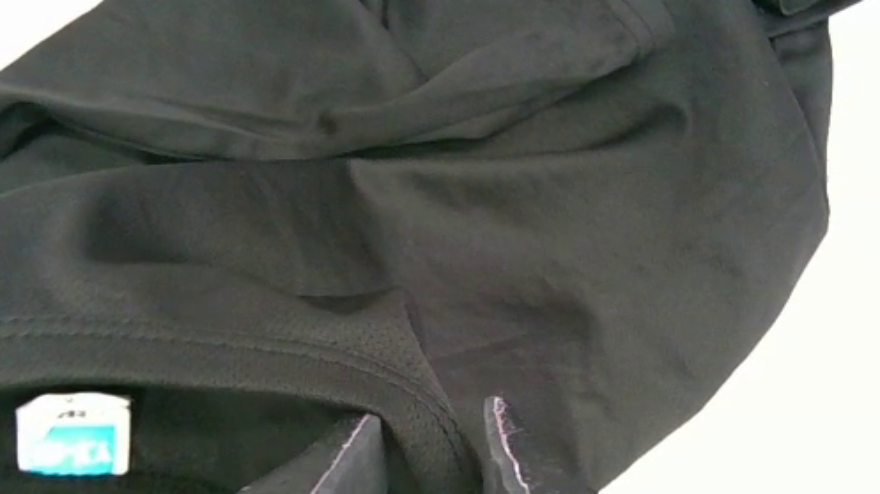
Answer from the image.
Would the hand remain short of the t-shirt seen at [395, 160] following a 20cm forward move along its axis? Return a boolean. False
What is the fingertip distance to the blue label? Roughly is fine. 11cm.
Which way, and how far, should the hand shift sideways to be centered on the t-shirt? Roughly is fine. 2cm to the left.
